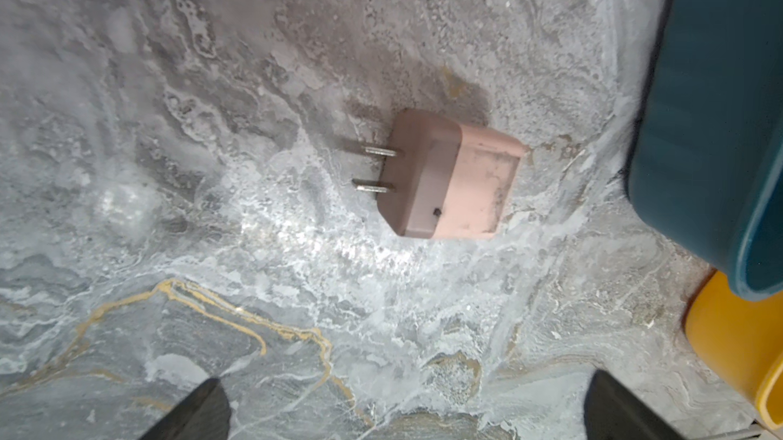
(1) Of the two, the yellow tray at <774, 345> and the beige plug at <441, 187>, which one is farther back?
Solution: the yellow tray
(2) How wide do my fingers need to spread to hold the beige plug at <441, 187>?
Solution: 4.9 centimeters
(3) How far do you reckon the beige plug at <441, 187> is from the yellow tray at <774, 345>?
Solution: 28.2 centimeters
